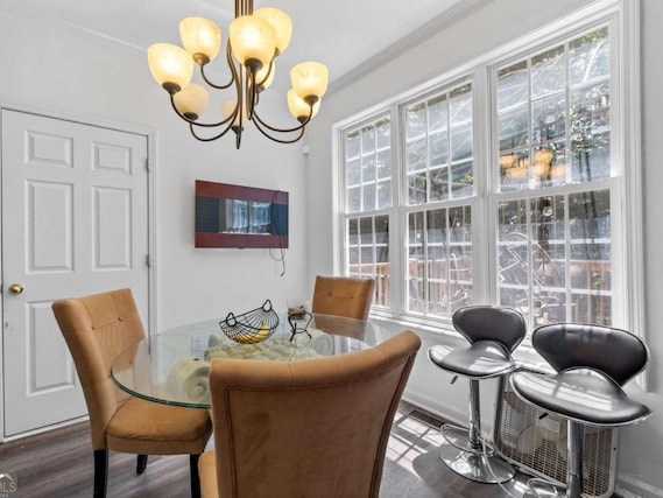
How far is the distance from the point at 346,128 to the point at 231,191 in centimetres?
133

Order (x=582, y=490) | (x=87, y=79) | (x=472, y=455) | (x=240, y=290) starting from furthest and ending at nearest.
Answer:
(x=240, y=290)
(x=87, y=79)
(x=472, y=455)
(x=582, y=490)

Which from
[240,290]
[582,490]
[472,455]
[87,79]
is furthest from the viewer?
[240,290]

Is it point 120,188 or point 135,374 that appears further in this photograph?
point 120,188

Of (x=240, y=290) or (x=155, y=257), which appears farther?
(x=240, y=290)

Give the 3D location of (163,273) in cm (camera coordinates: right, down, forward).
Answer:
(-139, 20, 278)

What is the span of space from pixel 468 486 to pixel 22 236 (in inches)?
121

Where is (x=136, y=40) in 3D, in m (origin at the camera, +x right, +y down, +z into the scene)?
(-1.48, -1.58, 2.55)

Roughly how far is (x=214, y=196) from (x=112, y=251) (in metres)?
0.92

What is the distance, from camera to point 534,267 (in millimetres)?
2175

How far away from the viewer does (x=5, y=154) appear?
83.1 inches

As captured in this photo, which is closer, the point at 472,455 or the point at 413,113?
the point at 472,455

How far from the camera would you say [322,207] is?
3626 millimetres

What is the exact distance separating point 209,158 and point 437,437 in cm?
281

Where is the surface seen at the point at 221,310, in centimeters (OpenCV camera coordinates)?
(-101, 56, 311)

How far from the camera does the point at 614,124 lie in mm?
1853

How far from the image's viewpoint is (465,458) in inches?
79.8

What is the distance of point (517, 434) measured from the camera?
2.01m

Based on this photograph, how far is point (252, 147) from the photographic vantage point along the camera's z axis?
10.9ft

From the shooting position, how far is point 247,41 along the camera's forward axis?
4.30 feet

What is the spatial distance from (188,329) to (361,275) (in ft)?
5.78

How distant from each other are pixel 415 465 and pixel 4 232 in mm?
2903

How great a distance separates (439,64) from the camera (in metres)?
2.54
